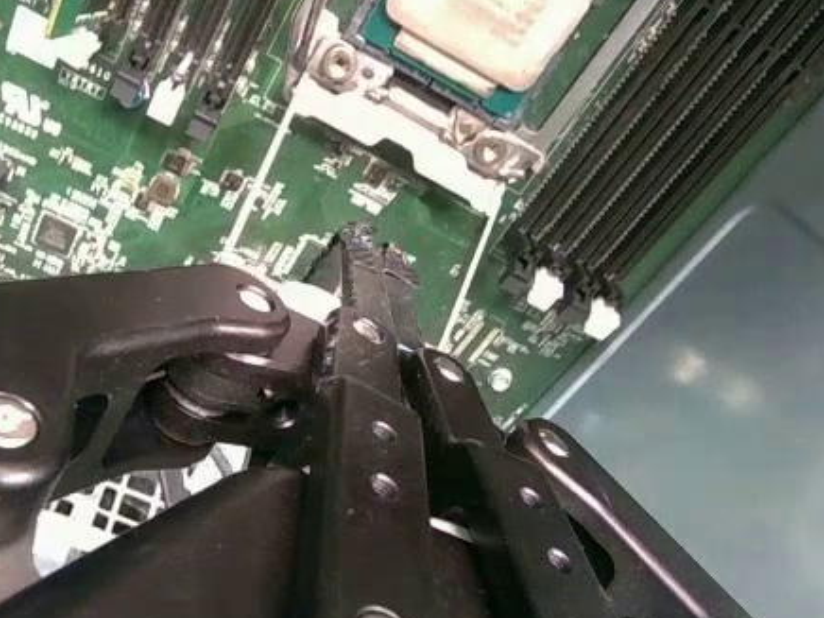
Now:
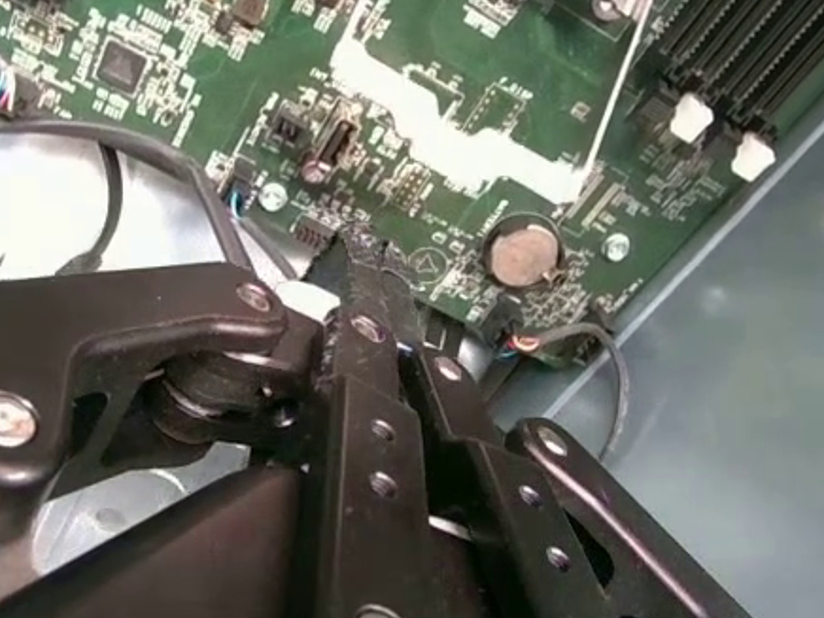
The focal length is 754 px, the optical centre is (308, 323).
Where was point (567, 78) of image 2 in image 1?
[445, 246]
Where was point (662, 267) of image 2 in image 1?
[542, 395]
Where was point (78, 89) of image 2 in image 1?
[19, 251]
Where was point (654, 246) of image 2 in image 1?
[534, 379]
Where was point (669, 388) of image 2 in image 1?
hidden
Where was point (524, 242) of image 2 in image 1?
hidden
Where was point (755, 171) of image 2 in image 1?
[605, 331]
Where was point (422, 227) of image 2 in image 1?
hidden
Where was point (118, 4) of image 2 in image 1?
[50, 186]
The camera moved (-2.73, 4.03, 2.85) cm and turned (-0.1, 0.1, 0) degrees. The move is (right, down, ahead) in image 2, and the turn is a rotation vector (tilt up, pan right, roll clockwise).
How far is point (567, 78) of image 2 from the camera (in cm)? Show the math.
In image 1: (445, 246)
Lens distortion: small
With the camera's turn undone = (445, 246) rotated by (0.1, -0.1, 0) degrees = (444, 245)
Shift in y = 245 - 78 = 167 px
Pixels from centre = 245 - 323 = -78 px
Depth = (focal length * move down - pixels from centre * move ahead) / shift = (754 * 4.03 - (-78) * 2.85) / 167 = (3038.62 - (-222.3)) / 167 = 3260.92 / 167 = 19.5 cm
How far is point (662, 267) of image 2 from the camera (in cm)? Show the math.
In image 1: (542, 395)
Lens distortion: small
With the camera's turn undone = (542, 395) rotated by (0.1, -0.1, 0) degrees = (541, 394)
Shift in y = 394 - 267 = 127 px
Pixels from centre = 394 - 323 = 71 px
Depth = (focal length * move down - pixels from centre * move ahead) / shift = (754 * 4.03 - 71 * 2.85) / 127 = (3038.62 - 202.35) / 127 = 2836.27 / 127 = 22.3 cm
